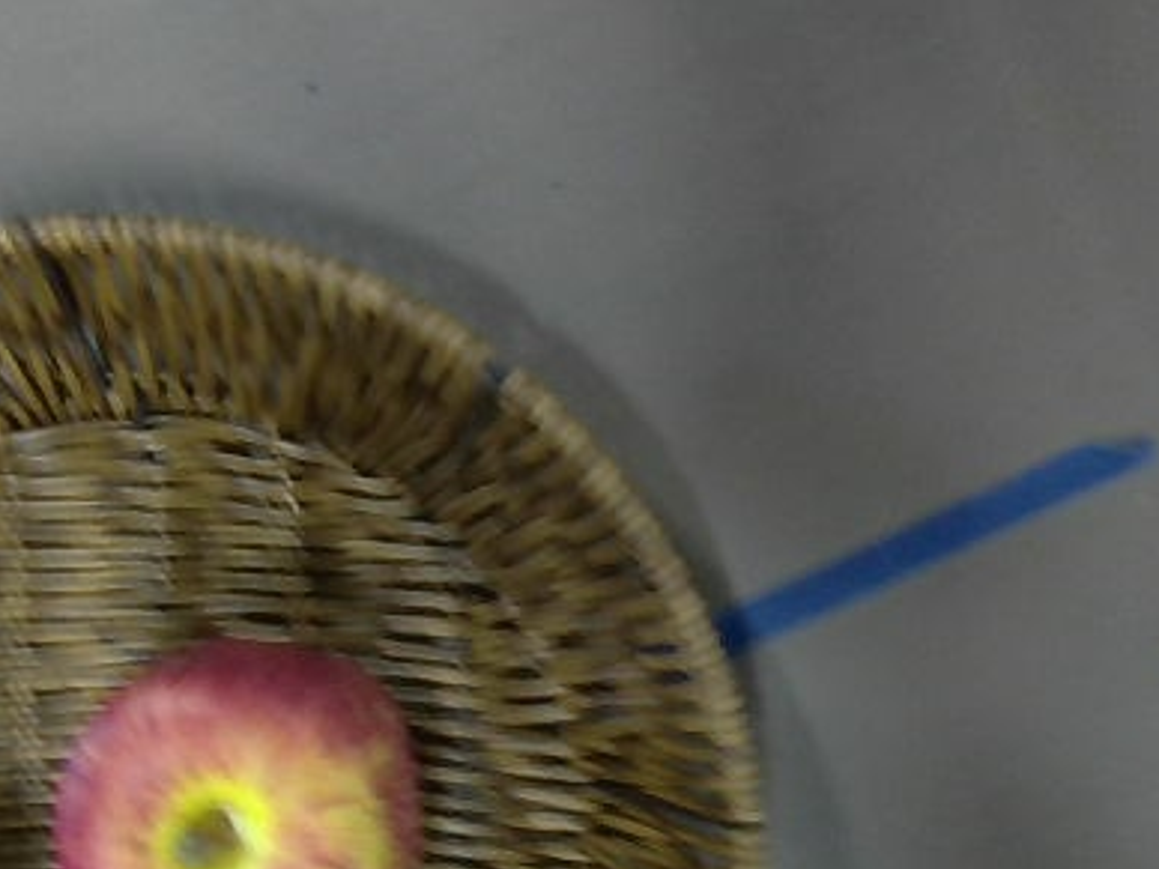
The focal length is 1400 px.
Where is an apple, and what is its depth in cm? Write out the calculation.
Position in the image: (237, 798)
Edges: (54, 810), (420, 842)
Size in pixels = sqrt((420 - 54)^2 + (842 - 810)^2) = 367 px
True size ≈ 7.0 cm
Depth = focal length * true size / size in pixels = 1400 * 7.0 / 367 = 26.7 cm
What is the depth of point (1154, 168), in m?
0.286
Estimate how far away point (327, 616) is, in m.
0.310
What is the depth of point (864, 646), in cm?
31.0
